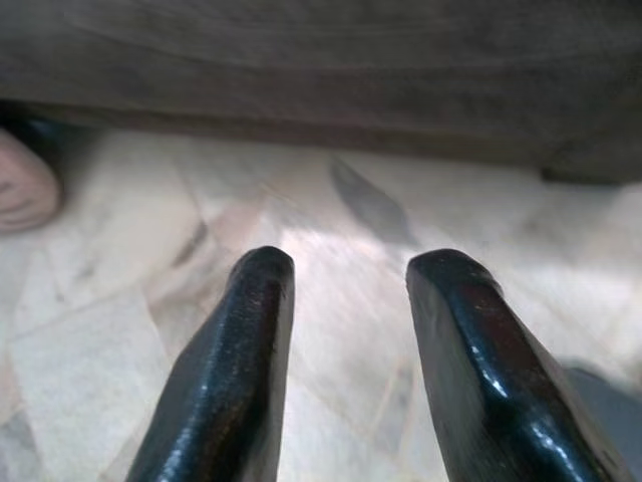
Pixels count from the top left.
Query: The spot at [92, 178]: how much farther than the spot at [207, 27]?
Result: 18.5 inches
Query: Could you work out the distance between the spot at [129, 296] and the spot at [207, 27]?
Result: 22.0 inches
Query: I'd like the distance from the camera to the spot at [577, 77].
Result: 12.5 inches
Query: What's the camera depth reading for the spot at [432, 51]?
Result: 12.5 inches
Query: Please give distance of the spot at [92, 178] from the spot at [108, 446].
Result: 19.9 inches
